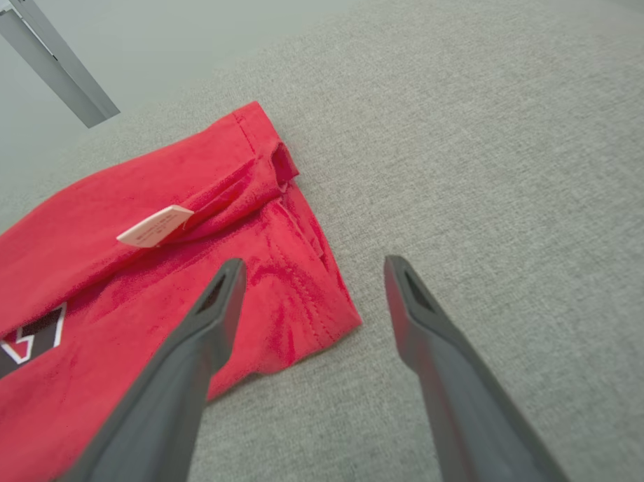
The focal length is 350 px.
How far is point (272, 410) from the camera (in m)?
0.13
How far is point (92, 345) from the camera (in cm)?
16.1
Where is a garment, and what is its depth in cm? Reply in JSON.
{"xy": [4, 350], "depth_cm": 17.9}
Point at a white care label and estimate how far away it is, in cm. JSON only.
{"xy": [153, 228], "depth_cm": 16.1}
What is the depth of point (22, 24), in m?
0.52
